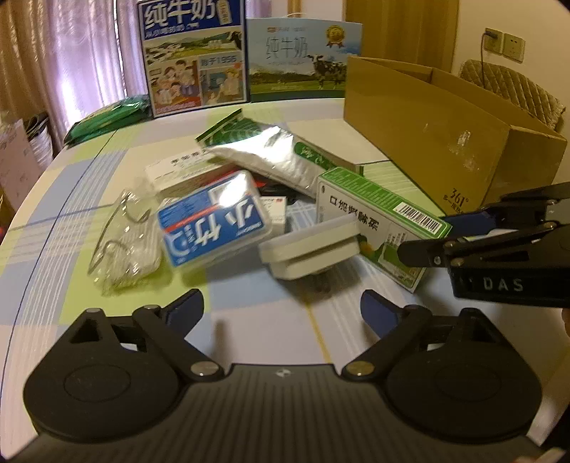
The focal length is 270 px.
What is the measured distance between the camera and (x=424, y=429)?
3.7 centimetres

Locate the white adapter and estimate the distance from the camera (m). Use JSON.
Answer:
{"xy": [310, 249], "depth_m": 0.162}

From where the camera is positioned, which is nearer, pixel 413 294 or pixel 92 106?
pixel 413 294

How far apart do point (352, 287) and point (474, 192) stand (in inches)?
6.33

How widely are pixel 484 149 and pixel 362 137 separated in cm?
24.0

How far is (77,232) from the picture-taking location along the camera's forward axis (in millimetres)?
240

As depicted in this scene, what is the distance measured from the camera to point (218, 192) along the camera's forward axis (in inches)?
7.68

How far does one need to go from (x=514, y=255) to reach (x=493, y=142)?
157 millimetres

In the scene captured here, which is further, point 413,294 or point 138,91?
point 138,91

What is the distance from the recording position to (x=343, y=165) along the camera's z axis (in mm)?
297

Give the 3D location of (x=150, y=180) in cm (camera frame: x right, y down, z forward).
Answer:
(-15.1, -5.5, 27.0)

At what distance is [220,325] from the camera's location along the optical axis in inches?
6.89

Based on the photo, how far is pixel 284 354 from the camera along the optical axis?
16.0cm

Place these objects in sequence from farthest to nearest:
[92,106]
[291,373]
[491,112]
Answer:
[92,106] → [491,112] → [291,373]

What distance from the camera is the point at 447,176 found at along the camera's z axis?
0.826 feet

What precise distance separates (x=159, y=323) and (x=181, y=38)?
539 millimetres

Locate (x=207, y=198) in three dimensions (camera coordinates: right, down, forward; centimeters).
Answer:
(-5.8, -2.3, 19.4)

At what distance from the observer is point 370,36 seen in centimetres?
60.5
